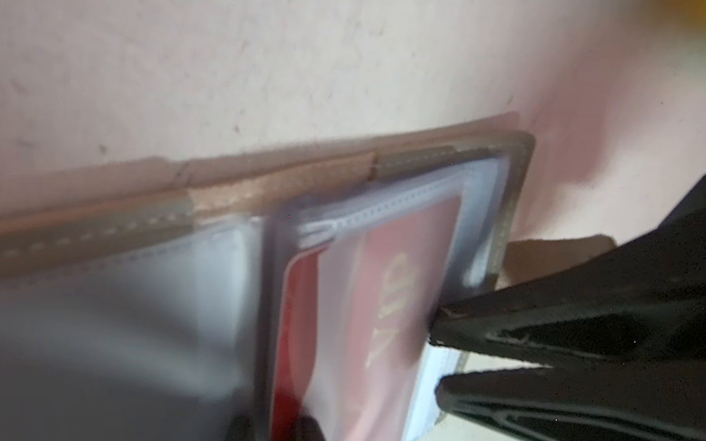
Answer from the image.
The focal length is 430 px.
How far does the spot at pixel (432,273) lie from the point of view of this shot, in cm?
11.9 cm
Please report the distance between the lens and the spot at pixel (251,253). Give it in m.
0.078 m
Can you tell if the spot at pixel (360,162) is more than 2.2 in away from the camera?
yep
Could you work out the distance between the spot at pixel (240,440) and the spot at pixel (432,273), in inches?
2.4 in
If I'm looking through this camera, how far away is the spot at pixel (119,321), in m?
0.065 m
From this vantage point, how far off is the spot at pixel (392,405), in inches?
5.2 in
